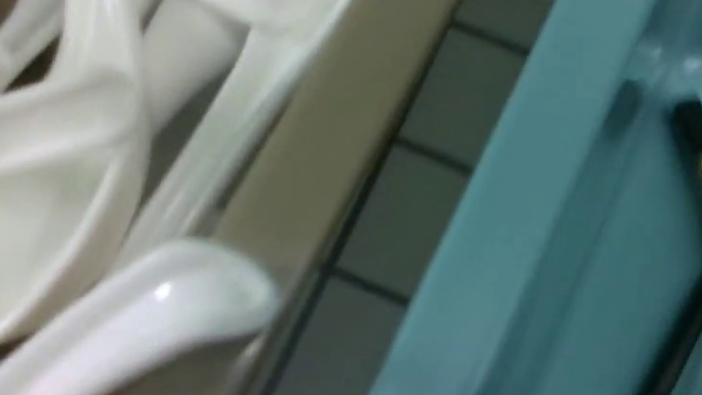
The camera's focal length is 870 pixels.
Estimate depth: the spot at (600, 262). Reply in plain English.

It's about 214 mm away.

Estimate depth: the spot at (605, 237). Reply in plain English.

It's about 217 mm away.

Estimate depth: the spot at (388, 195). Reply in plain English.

It's about 217 mm away.

